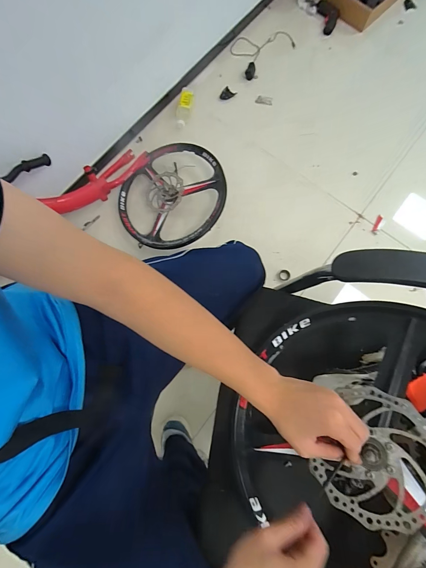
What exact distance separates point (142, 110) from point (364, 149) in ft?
3.12

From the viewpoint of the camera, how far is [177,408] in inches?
34.81

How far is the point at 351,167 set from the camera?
3.808 ft

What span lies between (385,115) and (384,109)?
3.3 centimetres

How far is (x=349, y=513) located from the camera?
0.32 m

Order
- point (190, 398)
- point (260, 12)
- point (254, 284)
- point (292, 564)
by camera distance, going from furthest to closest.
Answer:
1. point (260, 12)
2. point (190, 398)
3. point (254, 284)
4. point (292, 564)

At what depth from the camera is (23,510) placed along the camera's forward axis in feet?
1.21

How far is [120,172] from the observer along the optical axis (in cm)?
105.5

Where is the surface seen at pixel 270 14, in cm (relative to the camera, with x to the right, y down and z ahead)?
(27.9, -129.8, 138.0)

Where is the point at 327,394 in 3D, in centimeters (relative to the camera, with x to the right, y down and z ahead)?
(13.6, 13.2, 32.3)

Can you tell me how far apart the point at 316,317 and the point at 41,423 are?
43.5 cm

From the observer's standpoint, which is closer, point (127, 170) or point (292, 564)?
point (292, 564)

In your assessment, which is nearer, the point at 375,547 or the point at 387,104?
the point at 375,547

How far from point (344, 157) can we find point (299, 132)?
21.7cm

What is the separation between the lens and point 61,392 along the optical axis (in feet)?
1.33

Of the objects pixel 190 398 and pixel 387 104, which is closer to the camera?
pixel 190 398

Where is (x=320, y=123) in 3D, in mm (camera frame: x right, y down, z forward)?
(467, -694, 1226)

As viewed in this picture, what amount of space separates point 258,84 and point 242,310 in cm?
123.4

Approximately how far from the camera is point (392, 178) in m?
1.15

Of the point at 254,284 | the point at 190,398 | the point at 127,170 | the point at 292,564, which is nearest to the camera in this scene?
the point at 292,564

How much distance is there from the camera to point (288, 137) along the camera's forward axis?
3.974 feet

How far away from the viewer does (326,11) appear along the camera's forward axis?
4.332 ft

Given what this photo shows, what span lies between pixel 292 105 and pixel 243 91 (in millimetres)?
228
